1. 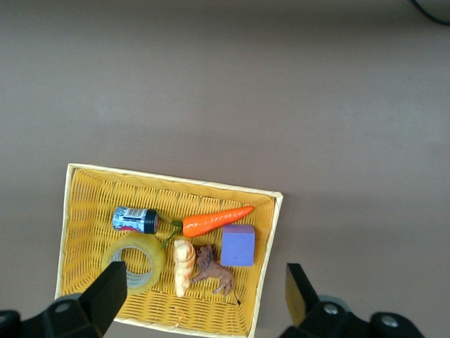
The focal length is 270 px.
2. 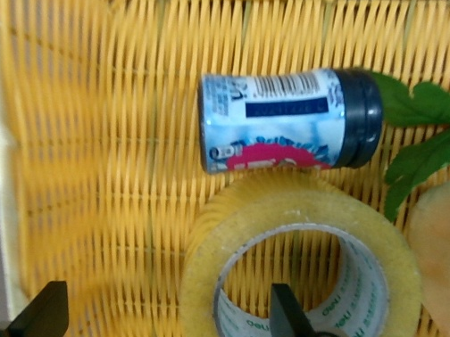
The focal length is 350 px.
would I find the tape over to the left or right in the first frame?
left
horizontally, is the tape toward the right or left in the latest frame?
right
